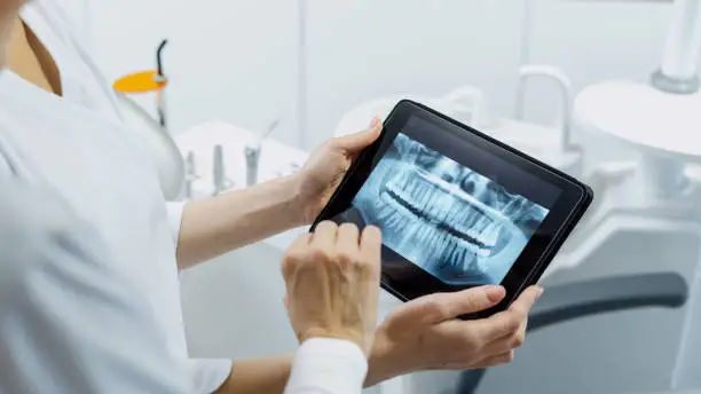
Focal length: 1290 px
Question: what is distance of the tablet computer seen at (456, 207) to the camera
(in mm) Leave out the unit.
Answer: 1292

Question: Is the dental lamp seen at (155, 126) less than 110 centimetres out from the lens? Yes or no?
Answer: no

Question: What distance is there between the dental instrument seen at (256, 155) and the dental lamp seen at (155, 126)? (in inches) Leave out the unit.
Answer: 5.9

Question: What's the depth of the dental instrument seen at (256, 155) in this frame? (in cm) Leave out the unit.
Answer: 183.8

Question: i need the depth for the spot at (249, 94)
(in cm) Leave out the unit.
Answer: 236.7

